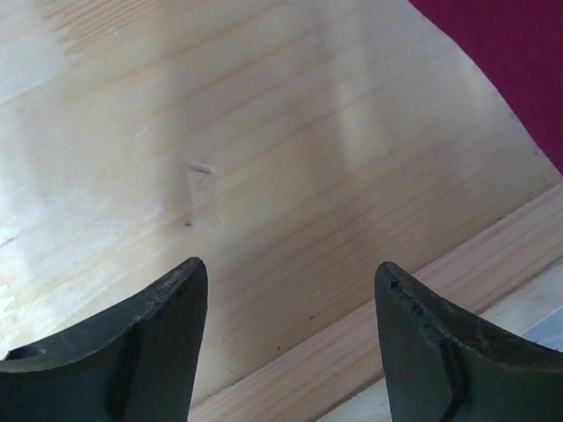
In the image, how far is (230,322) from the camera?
171 mm

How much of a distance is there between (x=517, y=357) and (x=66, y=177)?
14.1 cm

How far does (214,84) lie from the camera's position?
0.520 ft

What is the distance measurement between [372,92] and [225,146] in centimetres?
5.8

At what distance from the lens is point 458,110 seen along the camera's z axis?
178 mm

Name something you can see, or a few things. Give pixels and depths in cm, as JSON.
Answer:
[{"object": "wooden base board", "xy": [166, 123], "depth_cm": 15.7}]

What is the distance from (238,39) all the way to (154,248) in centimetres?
7.8

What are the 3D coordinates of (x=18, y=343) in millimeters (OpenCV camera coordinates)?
(-90, 45, 157)

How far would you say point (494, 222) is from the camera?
18.8 cm

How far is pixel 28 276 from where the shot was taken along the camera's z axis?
15.5 centimetres

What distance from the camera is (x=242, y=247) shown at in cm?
16.8

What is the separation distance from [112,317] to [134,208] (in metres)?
0.068

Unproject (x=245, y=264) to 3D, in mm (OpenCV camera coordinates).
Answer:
(-13, 20, 170)

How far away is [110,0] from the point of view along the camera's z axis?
0.149m

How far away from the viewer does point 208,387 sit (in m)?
0.173
